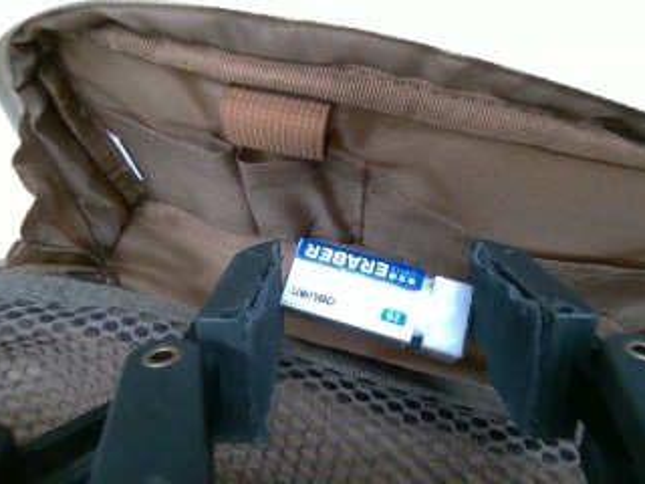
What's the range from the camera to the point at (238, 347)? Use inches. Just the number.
2.8
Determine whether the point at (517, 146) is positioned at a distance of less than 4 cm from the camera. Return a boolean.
False
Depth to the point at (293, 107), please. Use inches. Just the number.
3.8
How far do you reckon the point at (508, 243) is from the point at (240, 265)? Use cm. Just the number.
7.3
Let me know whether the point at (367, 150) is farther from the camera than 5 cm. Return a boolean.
True
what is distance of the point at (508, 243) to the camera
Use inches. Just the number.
4.6
